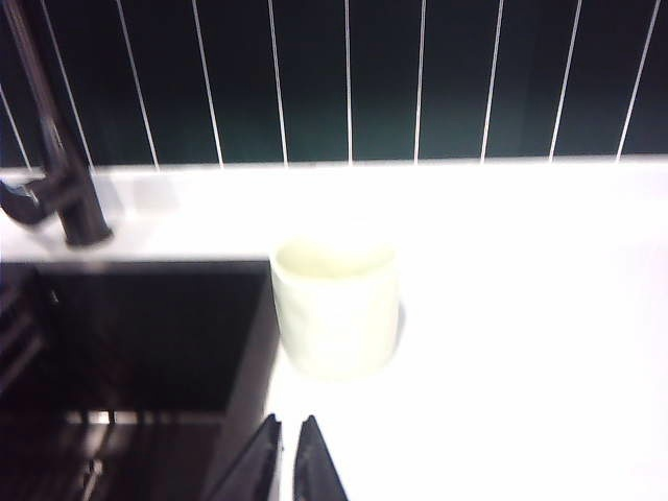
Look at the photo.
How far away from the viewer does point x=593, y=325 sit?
~15.0 in
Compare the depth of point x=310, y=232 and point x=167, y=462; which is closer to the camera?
point x=310, y=232
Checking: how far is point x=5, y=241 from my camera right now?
~20.8 in
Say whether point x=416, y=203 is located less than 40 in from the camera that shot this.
yes
